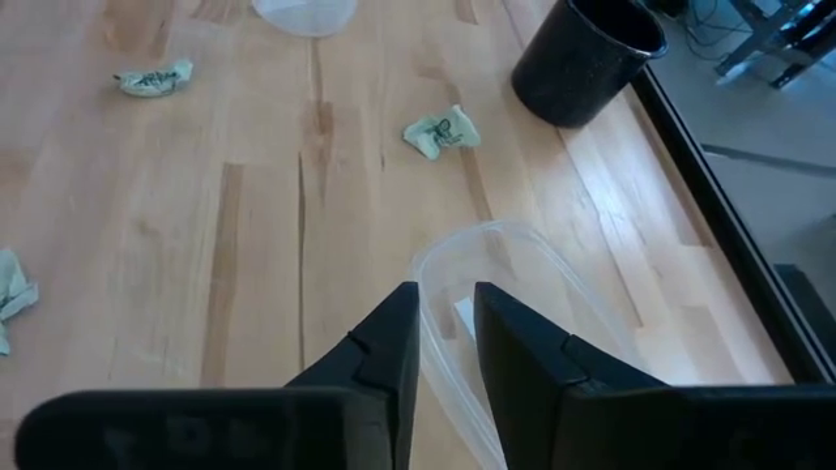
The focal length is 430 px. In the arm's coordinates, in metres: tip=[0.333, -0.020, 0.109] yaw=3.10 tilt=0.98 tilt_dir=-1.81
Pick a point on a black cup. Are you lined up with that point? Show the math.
Black cup: pixel (598, 38)
Where the gripper would land if lowered straight down: (367, 405)
Gap right in the image ≈ 0.140 m
Gap up in the image ≈ 0.247 m
Image right, in the arm's axes = (cos(yaw), sin(yaw)) = (cos(3.10), sin(3.10)) = (-0.999, 0.042)
Image up, in the arm's axes = (-sin(yaw), cos(yaw)) = (-0.042, -0.999)
Move = gap right * image right + gap up * image up = 0.140 * (-0.999, 0.042) + 0.247 * (-0.042, -0.999) = (-0.150, -0.241) m
Goal = tip + move = (0.333, -0.020) + (-0.150, -0.241) = (0.183, -0.261) m
Distance to move = sqrt((-0.150)^2 + (-0.241)^2) = 0.284 m
Lined up (within 0.02 m)? 0.284 >= 0.02, so no
